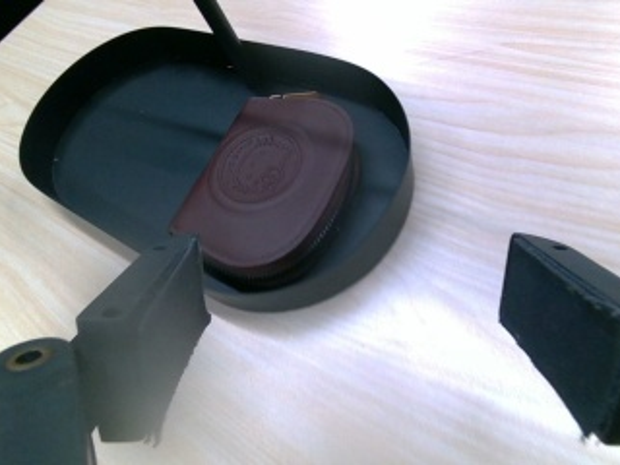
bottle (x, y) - Bottle not visible.
the spot at (431,198) depth (from camera) - 8.7 inches.
the spot at (376,243) depth from viewpoint - 7.8 inches.
spatial distance the spot at (469,210) to the pouch at (268,188) - 4.1 inches.
